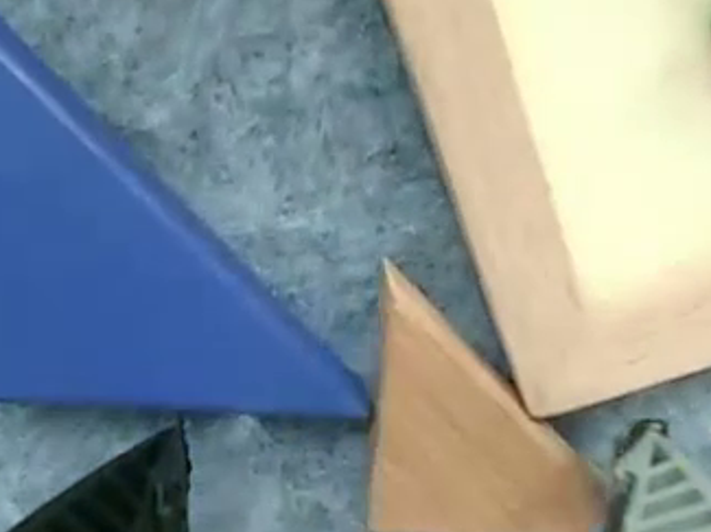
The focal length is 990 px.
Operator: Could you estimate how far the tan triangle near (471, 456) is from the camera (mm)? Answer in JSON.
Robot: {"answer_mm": 118}
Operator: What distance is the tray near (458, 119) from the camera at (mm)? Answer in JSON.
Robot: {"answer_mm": 108}
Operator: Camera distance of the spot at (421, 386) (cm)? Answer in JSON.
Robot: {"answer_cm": 11.5}
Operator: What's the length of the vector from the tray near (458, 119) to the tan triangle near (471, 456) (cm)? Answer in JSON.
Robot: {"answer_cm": 3.9}
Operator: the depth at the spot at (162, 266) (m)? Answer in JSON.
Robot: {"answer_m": 0.110}
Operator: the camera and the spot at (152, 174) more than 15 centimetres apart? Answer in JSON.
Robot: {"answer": false}
